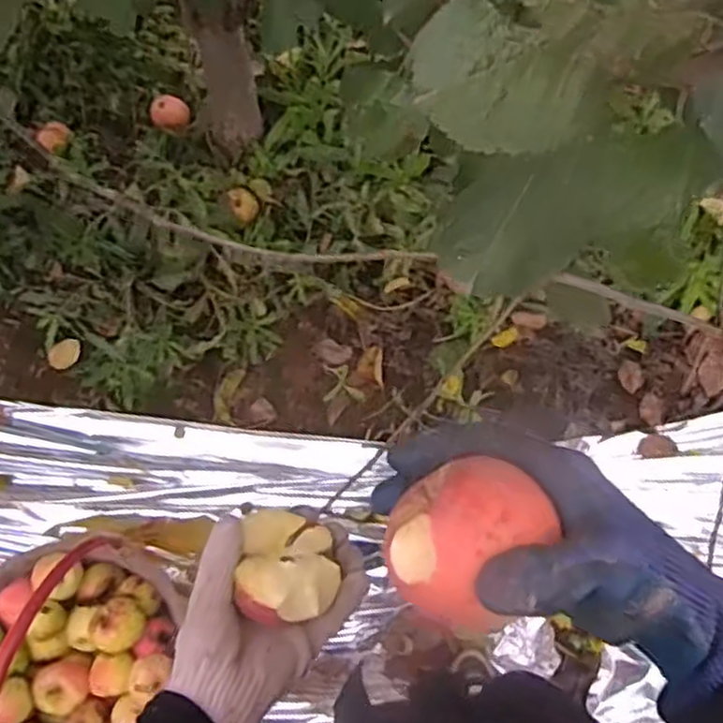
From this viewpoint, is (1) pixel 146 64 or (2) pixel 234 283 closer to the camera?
(2) pixel 234 283

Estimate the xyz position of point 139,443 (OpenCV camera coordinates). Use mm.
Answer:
(-407, 150, 1368)

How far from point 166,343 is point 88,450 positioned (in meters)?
0.26

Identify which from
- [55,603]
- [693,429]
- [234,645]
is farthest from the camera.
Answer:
[693,429]

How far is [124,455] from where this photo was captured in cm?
136.4

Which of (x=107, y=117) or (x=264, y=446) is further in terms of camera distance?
(x=107, y=117)

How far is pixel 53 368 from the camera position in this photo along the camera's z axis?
1.35 metres

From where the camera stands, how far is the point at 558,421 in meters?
1.30

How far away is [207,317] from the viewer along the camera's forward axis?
4.301 ft

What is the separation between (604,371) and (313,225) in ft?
1.90

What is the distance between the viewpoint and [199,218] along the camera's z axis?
4.231 feet

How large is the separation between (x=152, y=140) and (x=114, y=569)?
2.794ft

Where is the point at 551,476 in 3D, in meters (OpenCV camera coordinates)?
(0.088, 0.053, 0.346)

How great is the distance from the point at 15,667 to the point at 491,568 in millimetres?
1074

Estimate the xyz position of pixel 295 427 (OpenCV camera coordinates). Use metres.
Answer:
(-0.120, 0.120, 1.353)

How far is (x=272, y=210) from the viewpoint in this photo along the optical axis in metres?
1.42

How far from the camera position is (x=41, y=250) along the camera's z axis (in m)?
1.44

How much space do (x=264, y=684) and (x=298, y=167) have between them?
46.34 inches

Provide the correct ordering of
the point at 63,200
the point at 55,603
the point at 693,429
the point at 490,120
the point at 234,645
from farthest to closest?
the point at 63,200
the point at 693,429
the point at 55,603
the point at 234,645
the point at 490,120

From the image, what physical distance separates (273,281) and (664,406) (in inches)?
28.04

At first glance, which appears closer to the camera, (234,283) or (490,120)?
(490,120)

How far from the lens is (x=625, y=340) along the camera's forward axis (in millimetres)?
1284

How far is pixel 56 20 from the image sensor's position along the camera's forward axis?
5.129 ft
